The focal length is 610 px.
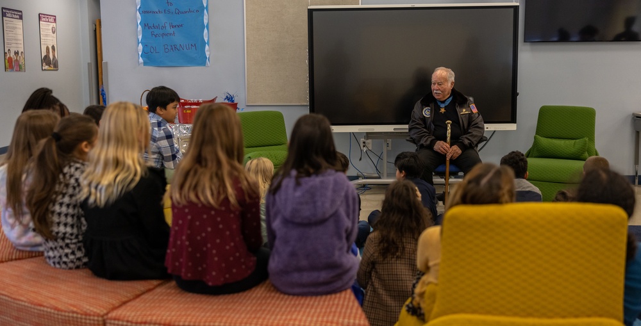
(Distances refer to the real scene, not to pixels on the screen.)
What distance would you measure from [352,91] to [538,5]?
1837mm

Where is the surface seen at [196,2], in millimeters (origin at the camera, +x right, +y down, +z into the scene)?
(-1157, -1500, 5707)

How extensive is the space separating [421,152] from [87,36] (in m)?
4.80

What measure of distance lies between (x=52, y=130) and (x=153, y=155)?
1142mm

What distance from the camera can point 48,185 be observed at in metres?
2.27

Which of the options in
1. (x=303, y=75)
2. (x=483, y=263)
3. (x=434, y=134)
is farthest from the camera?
(x=303, y=75)

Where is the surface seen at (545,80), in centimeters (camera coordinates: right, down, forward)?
(207, -76, 561)

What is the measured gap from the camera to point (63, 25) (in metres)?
7.11

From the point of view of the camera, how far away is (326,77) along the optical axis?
5.33 metres

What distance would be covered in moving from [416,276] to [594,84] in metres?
4.17

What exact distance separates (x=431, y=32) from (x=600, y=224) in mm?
3830

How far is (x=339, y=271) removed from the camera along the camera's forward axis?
2.09 meters

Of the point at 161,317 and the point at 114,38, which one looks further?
the point at 114,38

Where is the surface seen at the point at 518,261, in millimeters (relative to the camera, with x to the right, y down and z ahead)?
(547, 273, 1692)

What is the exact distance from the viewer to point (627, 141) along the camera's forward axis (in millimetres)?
5676

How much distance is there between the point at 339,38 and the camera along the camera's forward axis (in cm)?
528

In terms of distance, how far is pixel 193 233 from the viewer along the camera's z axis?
6.64 feet

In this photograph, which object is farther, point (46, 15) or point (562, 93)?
point (46, 15)

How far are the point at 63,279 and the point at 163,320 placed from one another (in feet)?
1.89

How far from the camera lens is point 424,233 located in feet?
6.28

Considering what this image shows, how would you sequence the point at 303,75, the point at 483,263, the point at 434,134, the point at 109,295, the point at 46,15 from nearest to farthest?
the point at 483,263 < the point at 109,295 < the point at 434,134 < the point at 303,75 < the point at 46,15

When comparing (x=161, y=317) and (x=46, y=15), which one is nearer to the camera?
(x=161, y=317)

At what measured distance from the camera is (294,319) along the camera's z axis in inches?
75.4
